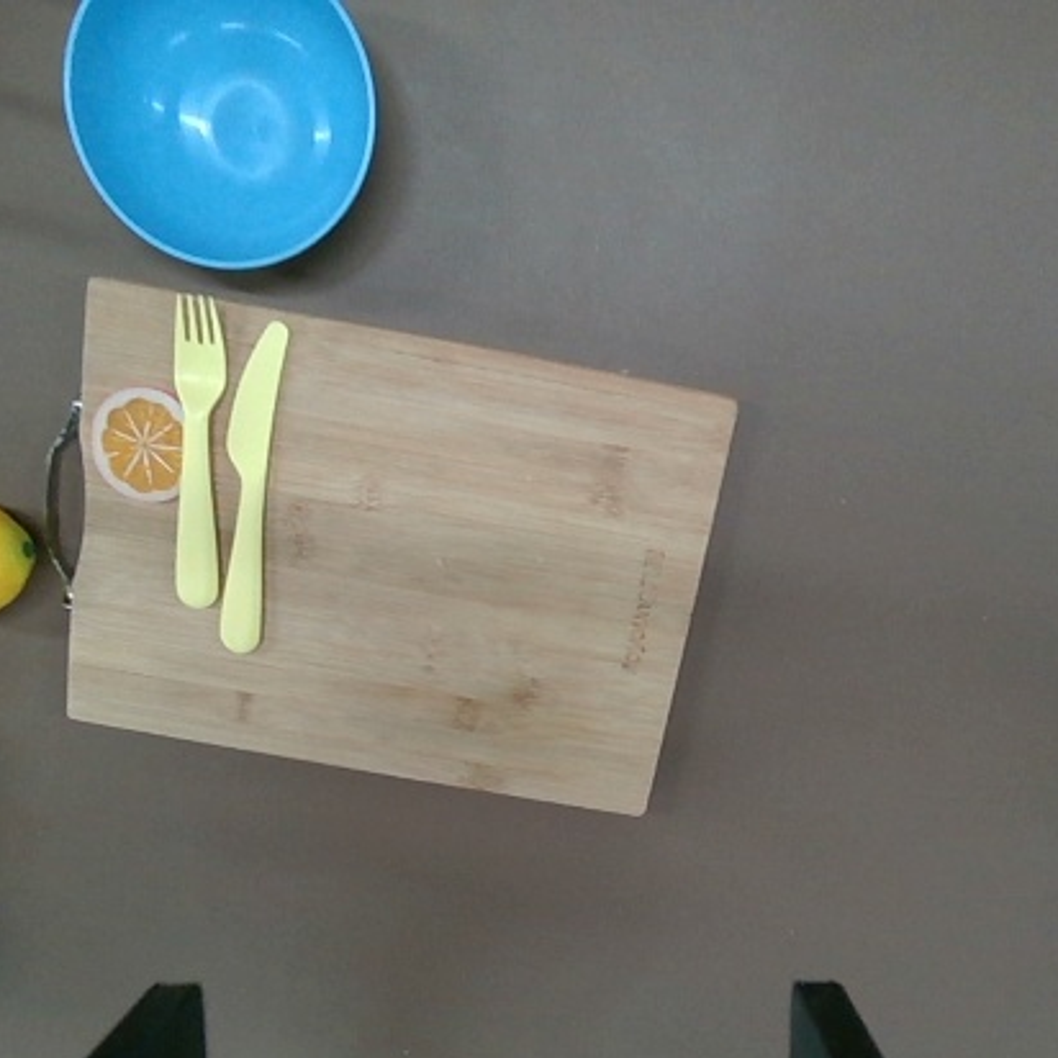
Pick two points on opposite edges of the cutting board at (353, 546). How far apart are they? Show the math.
Real size ≈ 32.4 cm
Edge pixels: (85, 495), (693, 611)
Apparent size = √((693 − 85)² + (611 − 495)²) = 619 px
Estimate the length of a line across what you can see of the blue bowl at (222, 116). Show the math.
Real size ≈ 13.1 cm
Edge pixels: (73, 134), (373, 134)
Apparent size = 373 − 73 = 300 px
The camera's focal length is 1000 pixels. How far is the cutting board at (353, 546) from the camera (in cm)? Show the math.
Depth = focal length × real size / apparent size = 1000 × 32.4 / 619 = 52.3 cm
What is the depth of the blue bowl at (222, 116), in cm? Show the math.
Depth = focal length × real size / apparent size = 1000 × 13.1 / 300 = 43.7 cm
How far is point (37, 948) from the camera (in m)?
0.605
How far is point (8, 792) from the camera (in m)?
0.576
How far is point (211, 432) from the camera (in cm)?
50.2
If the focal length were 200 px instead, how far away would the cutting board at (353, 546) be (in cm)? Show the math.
Depth = focal length × real size / apparent size = 200 × 32.4 / 619 = 10.5 cm
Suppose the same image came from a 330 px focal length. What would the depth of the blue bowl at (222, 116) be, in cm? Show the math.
Depth = focal length × real size / apparent size = 330 × 13.1 / 300 = 14.4 cm
